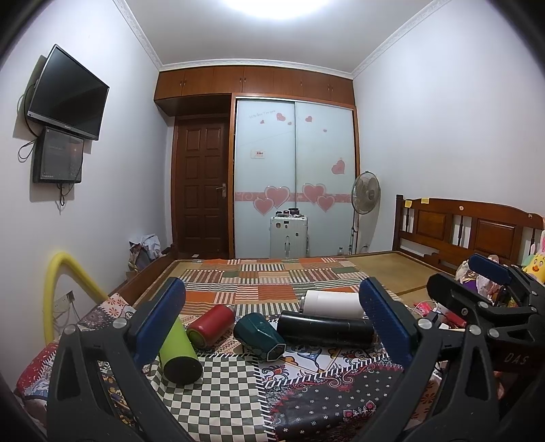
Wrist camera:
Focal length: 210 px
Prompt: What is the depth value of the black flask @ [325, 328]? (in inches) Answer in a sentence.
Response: From the viewpoint of this photo, the black flask @ [325, 328] is 13.4in away.

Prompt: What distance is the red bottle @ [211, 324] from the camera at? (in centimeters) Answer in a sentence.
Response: The estimated depth of the red bottle @ [211, 324] from the camera is 36.1cm.

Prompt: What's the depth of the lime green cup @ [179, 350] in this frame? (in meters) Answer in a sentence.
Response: The lime green cup @ [179, 350] sits 0.253m from the camera.

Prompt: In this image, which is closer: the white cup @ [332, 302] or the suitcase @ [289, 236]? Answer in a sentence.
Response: Between the suitcase @ [289, 236] and the white cup @ [332, 302], the nearer to the camera turns out to be the white cup.

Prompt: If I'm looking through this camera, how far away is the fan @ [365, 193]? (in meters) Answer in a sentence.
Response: The camera is separated from the fan @ [365, 193] by 1.883m.

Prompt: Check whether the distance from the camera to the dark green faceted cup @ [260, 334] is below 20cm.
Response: No

